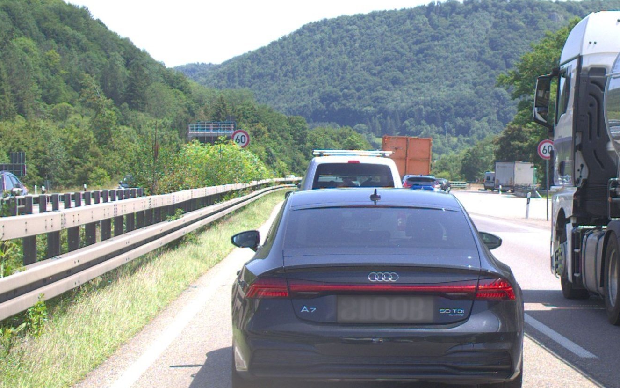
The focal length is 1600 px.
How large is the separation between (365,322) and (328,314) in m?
0.26

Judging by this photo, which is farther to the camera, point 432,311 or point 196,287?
point 196,287

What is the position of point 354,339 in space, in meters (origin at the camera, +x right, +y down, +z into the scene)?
(0.26, 0.84, 9.27)

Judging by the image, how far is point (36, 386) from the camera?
10.4 metres

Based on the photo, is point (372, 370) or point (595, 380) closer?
point (372, 370)

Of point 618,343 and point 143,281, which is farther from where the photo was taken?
point 143,281

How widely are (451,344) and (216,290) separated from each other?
11.3 metres

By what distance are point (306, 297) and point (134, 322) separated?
5851 millimetres

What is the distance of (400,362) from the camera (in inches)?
360

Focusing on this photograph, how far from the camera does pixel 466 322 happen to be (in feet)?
30.6

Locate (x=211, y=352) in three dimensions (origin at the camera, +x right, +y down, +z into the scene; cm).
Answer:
(-84, 134, 1368)

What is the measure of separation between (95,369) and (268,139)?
49.8 metres

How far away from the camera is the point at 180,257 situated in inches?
933

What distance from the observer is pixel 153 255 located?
20370 millimetres

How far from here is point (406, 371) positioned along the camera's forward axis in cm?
918

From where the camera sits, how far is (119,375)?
1212 cm

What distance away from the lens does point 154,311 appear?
1631 centimetres

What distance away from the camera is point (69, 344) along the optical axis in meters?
12.6

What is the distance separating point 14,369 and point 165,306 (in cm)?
700

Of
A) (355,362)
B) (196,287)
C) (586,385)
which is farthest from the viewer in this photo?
(196,287)

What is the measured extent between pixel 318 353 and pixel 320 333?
0.39 feet

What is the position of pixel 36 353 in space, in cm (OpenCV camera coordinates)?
(-193, 112, 1131)

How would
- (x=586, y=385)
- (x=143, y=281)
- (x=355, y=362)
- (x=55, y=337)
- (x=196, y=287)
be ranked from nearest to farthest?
(x=355, y=362) → (x=586, y=385) → (x=55, y=337) → (x=143, y=281) → (x=196, y=287)
